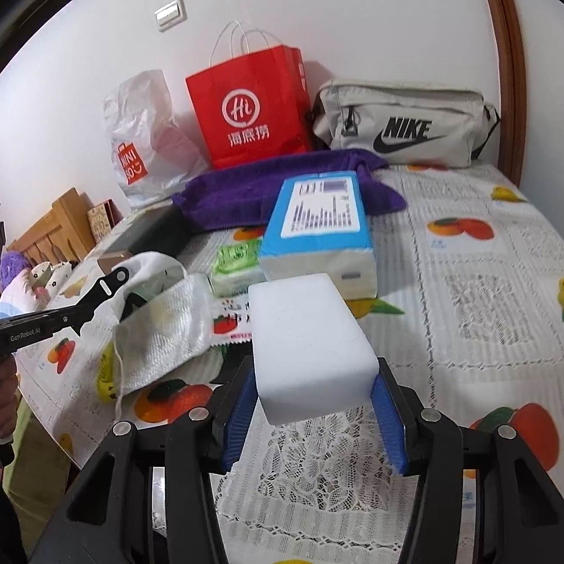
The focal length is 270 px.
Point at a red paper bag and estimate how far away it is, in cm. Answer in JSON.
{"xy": [252, 106], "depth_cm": 42.8}
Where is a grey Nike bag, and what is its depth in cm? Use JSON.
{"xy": [404, 122], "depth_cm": 39.5}
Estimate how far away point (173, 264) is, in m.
0.237
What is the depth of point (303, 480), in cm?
13.0
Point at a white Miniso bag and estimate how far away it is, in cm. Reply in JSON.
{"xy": [156, 159], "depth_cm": 45.1}
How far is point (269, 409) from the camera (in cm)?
10.1
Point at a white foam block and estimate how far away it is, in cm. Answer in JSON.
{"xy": [315, 361], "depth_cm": 10.4}
